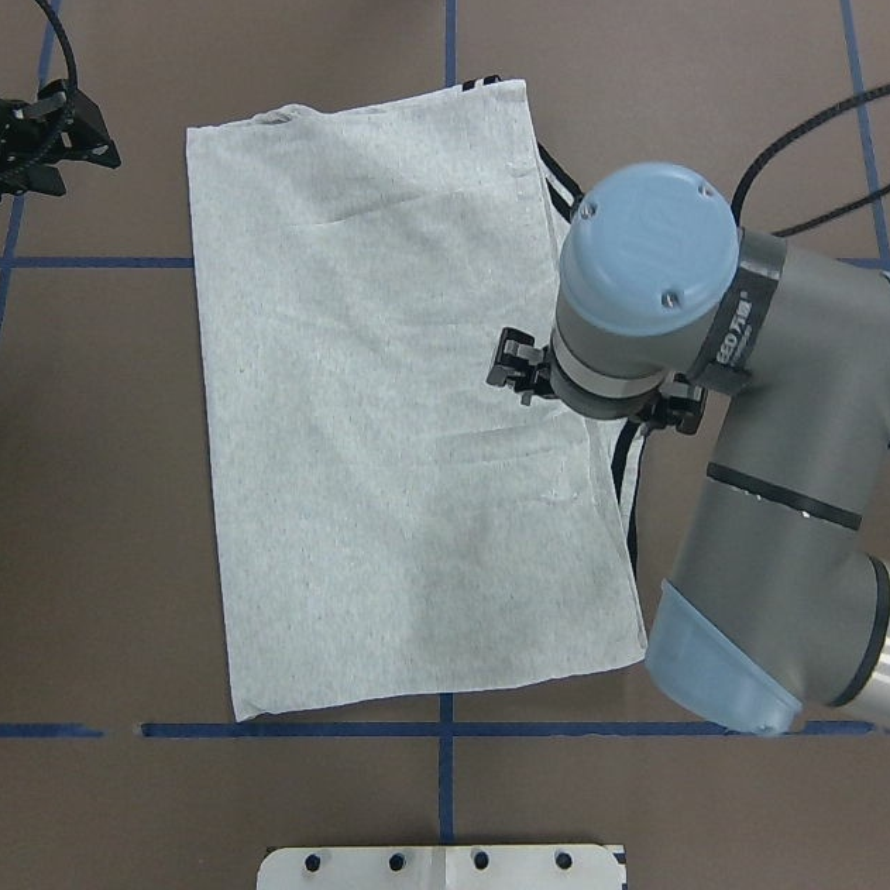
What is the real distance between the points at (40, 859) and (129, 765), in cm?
8.5
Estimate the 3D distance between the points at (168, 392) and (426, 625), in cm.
30.2
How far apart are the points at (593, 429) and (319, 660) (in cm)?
28.9
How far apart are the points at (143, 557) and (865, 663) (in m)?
0.57
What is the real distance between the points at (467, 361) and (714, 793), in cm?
39.5
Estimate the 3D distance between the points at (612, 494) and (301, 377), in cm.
28.4
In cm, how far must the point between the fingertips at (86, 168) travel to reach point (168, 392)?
20.5
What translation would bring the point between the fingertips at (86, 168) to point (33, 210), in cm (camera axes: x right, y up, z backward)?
-11.6, -0.3, -16.9
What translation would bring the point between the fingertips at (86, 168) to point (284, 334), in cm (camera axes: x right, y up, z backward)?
12.5, -11.9, -12.3
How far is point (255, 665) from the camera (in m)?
0.76
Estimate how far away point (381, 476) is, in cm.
81.8
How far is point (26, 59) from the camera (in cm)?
97.3
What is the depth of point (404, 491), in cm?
81.6
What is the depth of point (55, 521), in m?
0.81
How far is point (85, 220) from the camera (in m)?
0.91
